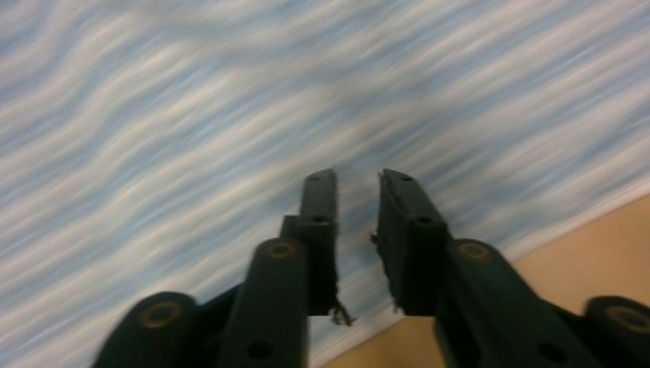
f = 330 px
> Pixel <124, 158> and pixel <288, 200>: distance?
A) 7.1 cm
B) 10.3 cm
A) 7.1 cm
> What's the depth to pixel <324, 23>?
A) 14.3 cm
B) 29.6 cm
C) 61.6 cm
A) 14.3 cm
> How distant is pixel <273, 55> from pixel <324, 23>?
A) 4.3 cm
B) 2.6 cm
B) 2.6 cm
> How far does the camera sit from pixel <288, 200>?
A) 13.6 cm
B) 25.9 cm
A) 13.6 cm
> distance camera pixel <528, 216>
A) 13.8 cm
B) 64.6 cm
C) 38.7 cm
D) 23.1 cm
A) 13.8 cm
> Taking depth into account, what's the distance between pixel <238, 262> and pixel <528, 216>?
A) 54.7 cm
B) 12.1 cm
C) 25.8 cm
B) 12.1 cm
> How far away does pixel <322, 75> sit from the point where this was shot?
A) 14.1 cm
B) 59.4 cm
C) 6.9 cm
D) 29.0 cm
A) 14.1 cm
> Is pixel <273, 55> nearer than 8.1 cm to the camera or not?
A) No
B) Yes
A) No
